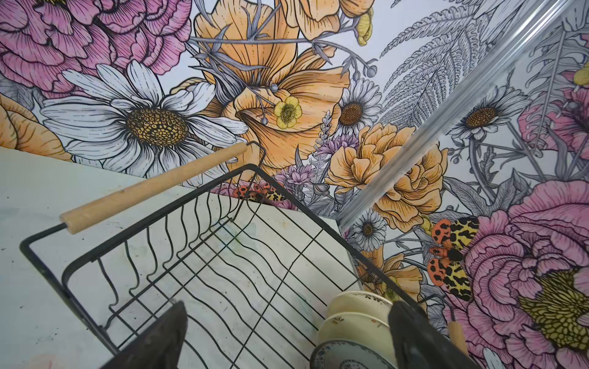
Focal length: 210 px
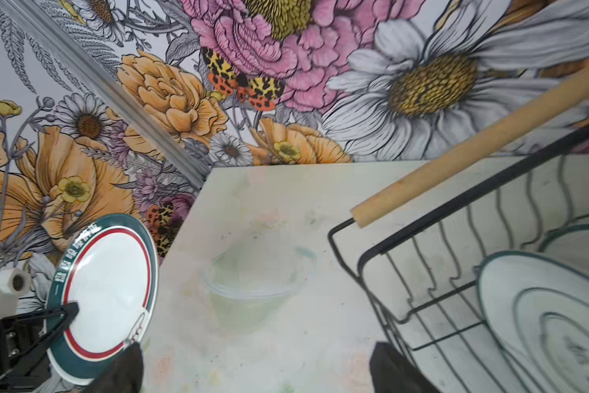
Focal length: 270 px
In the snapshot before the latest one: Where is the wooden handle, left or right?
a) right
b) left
b)
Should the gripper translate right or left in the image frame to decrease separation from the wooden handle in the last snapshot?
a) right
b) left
a)
